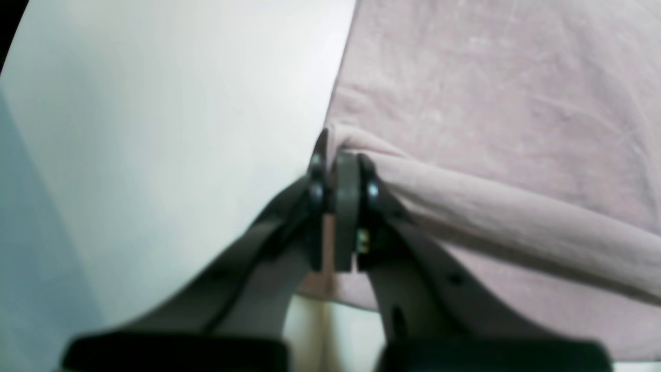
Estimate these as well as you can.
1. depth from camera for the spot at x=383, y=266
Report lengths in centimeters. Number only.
8.9
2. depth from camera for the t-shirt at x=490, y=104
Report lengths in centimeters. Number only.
16.3
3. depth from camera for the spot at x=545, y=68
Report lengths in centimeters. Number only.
16.5
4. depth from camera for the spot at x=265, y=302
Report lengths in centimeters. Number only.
7.2
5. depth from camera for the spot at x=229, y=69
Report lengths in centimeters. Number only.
15.7
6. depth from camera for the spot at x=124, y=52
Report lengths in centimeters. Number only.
15.5
